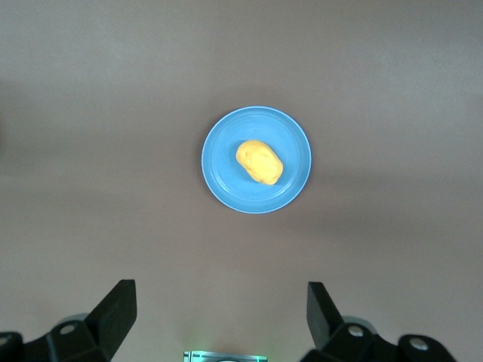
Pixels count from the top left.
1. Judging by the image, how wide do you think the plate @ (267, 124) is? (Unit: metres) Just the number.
0.199
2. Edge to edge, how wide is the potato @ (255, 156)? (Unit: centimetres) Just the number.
5.6
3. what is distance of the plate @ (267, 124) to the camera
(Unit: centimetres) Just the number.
52.7
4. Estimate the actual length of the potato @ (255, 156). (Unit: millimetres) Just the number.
88
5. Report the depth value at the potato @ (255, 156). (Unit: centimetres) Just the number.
49.8
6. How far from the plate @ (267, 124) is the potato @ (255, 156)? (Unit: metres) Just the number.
0.070
